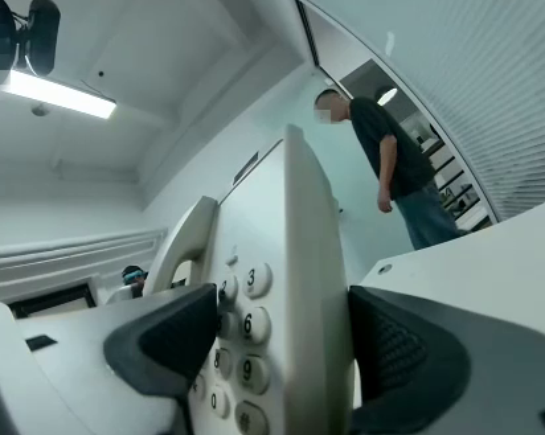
**Question:** Is the spot at pixel (139, 124) nearer to the point the photo was taken from than the spot at pixel (404, 200)? (Y/N)
**Answer:** N.

**Question:** What distance is the spot at pixel (163, 200) from the camera at? I need it in feet.
**Answer:** Roughly 7.8 ft.

**Question:** Distance of the spot at pixel (281, 93) from camera < 12 ft? (Y/N)
**Answer:** Y.

**Question:** How far away does the spot at pixel (224, 98) sit from the point where this was shot? I need it in feet.
**Answer:** Roughly 6.4 ft.

**Question:** Figure out whether the spot at pixel (304, 32) or the spot at pixel (197, 65) is nearer the camera.
**Answer:** The spot at pixel (304, 32).

**Question:** Compute the norm of the vector from the spot at pixel (404, 200) to the spot at pixel (163, 200). I need it in feet.
**Answer:** Roughly 8.4 ft.

